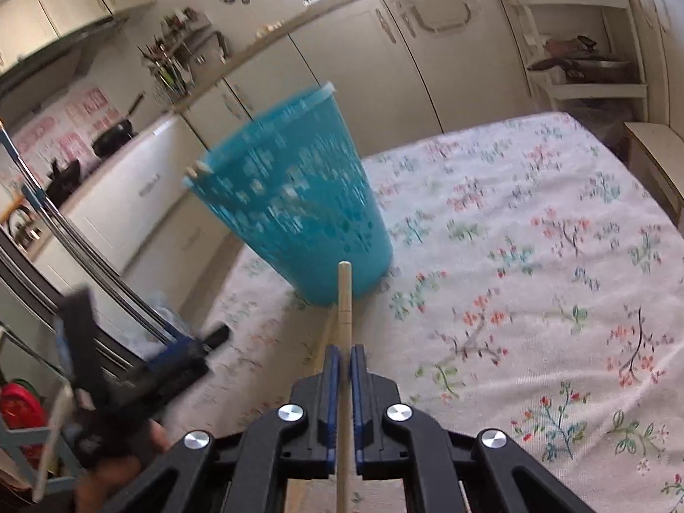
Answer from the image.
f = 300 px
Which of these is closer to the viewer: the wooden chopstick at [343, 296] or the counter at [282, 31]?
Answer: The wooden chopstick, it seems.
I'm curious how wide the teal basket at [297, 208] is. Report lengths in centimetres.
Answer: Close to 11 cm.
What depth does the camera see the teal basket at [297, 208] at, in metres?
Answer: 0.19 m from the camera.
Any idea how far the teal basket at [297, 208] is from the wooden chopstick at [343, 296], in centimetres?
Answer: Around 8 cm.
